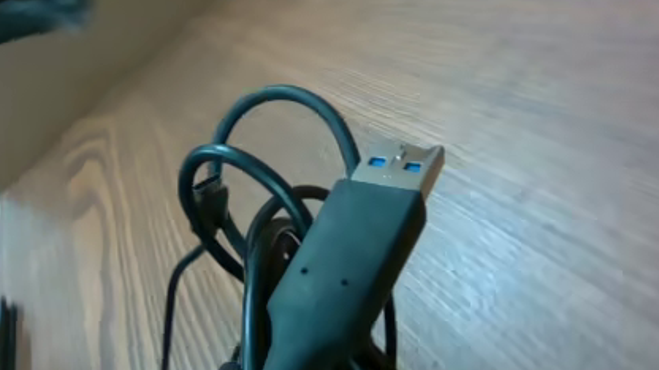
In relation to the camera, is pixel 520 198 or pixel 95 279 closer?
pixel 520 198

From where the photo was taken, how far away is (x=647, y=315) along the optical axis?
0.667 feet

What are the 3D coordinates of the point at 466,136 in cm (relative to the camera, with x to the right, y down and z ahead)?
(7.8, -2.8, 31.3)

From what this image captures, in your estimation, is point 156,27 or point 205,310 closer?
point 205,310

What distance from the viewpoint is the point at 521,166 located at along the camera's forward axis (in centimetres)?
27.8

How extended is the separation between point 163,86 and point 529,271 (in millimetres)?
554

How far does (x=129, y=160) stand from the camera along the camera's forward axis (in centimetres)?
56.8

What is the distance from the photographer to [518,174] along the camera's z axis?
275 millimetres

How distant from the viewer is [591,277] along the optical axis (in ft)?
0.730

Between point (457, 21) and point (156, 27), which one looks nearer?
point (457, 21)

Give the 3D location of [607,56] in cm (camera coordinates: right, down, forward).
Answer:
(14.8, -6.9, 29.9)

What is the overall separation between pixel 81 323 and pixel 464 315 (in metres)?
0.315

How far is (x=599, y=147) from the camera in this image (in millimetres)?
262

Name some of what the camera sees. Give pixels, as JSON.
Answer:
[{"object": "blue-tongued USB plug", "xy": [371, 217]}]

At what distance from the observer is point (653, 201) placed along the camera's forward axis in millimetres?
231

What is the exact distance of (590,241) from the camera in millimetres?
233

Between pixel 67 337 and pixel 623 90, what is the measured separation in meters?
0.419

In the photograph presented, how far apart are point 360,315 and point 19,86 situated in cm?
84.0
